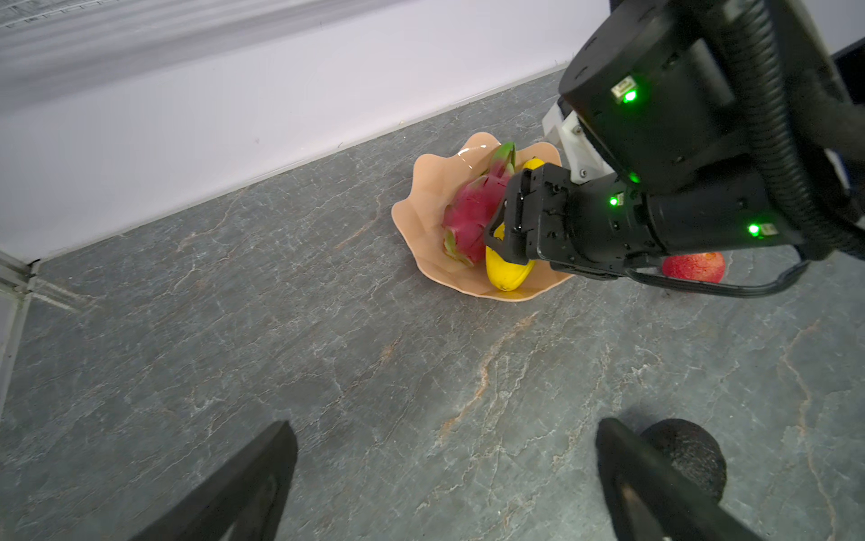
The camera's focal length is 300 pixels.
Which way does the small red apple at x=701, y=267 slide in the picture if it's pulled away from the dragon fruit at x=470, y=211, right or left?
Right.
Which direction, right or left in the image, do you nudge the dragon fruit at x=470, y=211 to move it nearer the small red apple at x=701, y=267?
Right.
